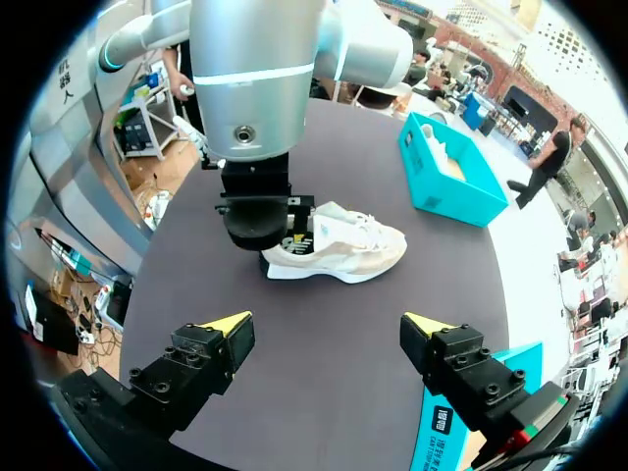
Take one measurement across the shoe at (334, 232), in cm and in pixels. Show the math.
True size ≈ 12.7 cm
Edge pixels: (332, 275), (336, 203)
Size in pixels = √((336 − 332)² + (275 − 203)²) = 72 px
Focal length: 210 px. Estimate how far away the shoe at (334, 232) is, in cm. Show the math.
Distance from the camera = focal length × true size / size in pixels = 210 × 12.7 / 72 = 37.0 cm
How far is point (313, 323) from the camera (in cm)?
34.9
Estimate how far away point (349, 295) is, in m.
0.39
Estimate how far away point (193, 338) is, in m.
0.06
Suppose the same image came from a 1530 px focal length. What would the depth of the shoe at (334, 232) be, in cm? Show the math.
Distance from the camera = focal length × true size / size in pixels = 1530 × 12.7 / 72 = 269.9 cm
